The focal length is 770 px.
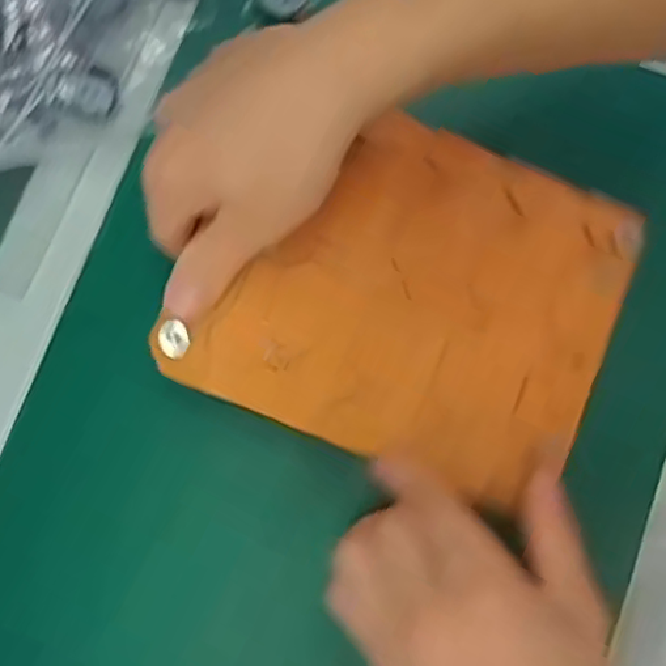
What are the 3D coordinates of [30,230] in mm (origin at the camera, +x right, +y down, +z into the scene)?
(-146, -49, 370)

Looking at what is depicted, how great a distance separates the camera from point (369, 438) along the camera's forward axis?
33.3 centimetres

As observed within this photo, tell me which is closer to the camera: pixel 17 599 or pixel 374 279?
pixel 374 279

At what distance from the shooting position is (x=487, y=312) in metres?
0.35

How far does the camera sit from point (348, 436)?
33.3 centimetres

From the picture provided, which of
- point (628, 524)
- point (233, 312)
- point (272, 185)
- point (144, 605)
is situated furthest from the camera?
point (144, 605)

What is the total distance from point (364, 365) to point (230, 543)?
0.18 m

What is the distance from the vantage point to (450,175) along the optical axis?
35.4cm

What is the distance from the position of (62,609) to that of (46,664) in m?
0.03

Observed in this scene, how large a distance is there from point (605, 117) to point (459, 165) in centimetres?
9.3

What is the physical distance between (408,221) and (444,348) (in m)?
0.06

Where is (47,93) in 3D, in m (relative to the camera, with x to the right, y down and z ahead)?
(-0.130, -0.109, 0.349)

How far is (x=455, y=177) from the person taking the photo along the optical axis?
35.4 centimetres

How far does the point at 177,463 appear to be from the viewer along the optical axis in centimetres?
46.2

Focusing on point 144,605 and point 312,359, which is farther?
point 144,605

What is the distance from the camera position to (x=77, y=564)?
1.393 ft

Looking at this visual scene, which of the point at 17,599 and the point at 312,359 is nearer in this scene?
the point at 312,359

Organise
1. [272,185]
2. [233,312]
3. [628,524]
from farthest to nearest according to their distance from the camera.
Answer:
[628,524], [233,312], [272,185]

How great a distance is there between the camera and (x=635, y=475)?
1.275 ft

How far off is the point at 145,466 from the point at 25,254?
0.15 meters

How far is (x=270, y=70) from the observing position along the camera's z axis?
0.29m

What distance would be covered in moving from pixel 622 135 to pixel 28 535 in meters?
0.38

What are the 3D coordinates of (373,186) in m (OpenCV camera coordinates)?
(0.018, -0.066, 0.347)
